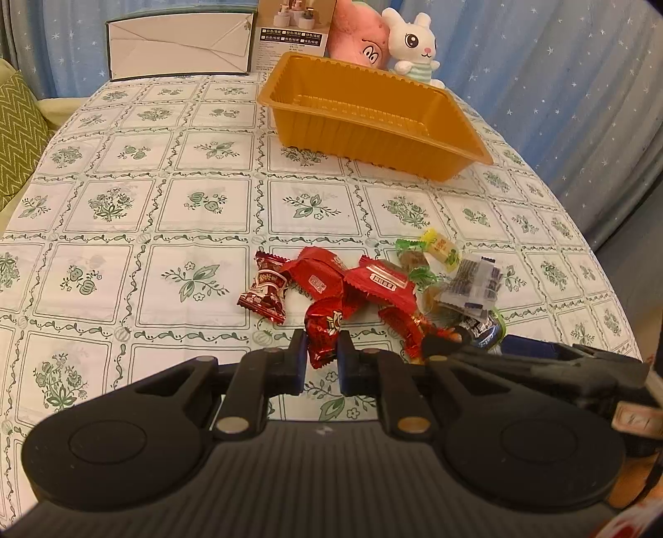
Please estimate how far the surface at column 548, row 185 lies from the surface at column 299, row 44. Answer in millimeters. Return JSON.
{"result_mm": 1059}
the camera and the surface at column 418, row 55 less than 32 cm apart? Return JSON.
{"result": false}
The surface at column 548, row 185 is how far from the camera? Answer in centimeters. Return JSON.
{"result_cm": 95.2}
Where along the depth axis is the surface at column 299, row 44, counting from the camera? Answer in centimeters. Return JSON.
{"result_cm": 45.0}
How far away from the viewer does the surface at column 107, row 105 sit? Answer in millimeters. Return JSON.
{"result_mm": 339}
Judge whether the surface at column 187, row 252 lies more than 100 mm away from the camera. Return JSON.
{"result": true}
